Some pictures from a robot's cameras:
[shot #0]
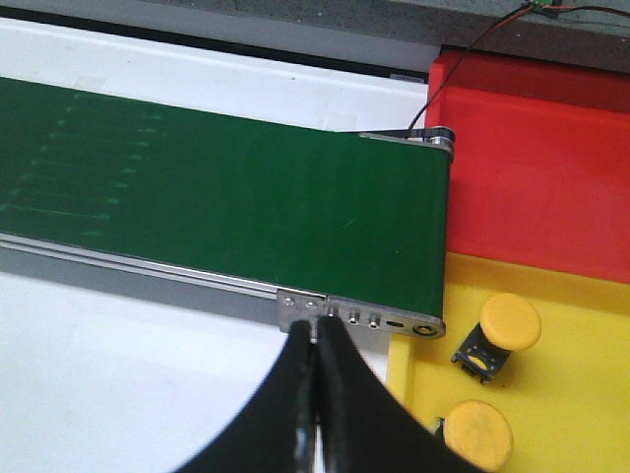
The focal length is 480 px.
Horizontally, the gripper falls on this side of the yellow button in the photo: left
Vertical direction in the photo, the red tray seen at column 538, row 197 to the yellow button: down.
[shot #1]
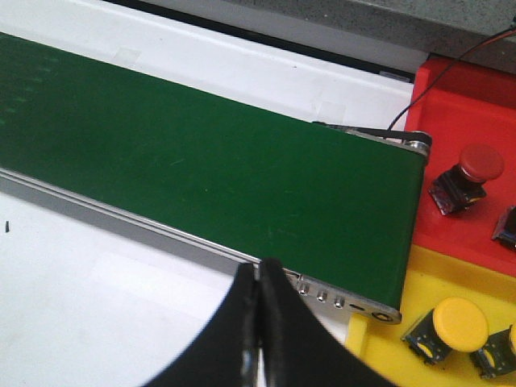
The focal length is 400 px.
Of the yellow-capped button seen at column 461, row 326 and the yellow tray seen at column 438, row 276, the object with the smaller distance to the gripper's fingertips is the yellow-capped button.
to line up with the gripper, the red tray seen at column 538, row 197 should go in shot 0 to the left.
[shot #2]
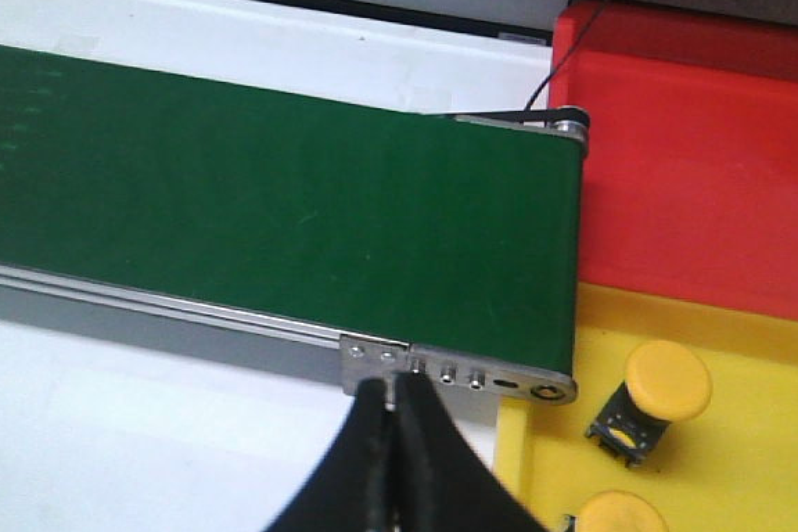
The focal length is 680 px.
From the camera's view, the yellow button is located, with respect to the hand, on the right.
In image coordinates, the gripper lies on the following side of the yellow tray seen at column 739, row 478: left.
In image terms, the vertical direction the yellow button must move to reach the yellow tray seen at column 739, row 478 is down.
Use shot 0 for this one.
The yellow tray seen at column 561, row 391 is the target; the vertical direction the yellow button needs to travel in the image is down.
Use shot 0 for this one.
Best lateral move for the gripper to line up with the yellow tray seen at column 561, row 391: right.
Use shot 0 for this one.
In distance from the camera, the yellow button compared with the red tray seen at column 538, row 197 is closer.
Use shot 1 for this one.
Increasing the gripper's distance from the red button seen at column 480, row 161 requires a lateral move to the left.
